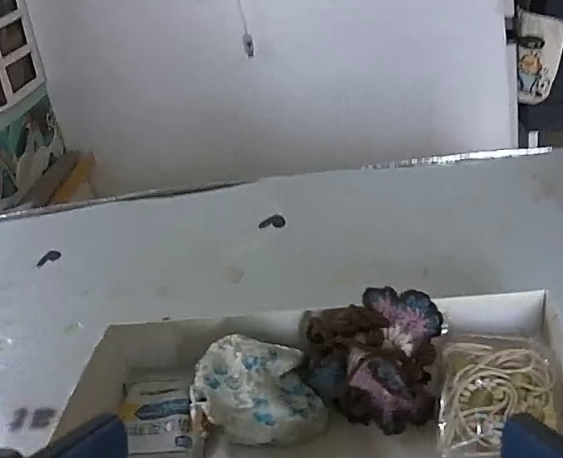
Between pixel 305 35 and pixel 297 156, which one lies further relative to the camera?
pixel 297 156

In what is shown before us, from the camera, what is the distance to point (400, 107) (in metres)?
1.47

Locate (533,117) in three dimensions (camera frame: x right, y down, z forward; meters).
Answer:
(0.640, -0.291, 1.474)

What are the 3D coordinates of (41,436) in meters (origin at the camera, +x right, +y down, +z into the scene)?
(-0.186, 0.156, 0.431)

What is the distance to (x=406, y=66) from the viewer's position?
1.41 m

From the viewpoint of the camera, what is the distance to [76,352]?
1.690 ft

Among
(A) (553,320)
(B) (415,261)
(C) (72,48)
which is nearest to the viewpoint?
(A) (553,320)

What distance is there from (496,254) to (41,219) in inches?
21.91

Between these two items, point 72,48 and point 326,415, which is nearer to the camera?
point 326,415

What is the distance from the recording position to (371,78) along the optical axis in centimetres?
143.7

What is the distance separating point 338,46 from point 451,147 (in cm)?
38.6

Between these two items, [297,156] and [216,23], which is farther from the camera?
[297,156]

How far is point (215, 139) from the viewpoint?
61.54 inches

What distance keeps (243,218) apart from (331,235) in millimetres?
110

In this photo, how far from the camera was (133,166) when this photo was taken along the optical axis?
1.63 m

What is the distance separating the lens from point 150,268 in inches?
23.92

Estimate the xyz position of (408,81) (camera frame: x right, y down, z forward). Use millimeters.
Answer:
(300, -355, 1427)

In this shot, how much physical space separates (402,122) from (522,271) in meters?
1.05

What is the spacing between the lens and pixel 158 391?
43.2 cm

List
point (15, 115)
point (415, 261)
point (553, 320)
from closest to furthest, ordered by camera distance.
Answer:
1. point (553, 320)
2. point (415, 261)
3. point (15, 115)

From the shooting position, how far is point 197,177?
1625mm

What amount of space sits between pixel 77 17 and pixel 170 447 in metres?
1.32

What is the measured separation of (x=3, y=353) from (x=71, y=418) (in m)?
0.19
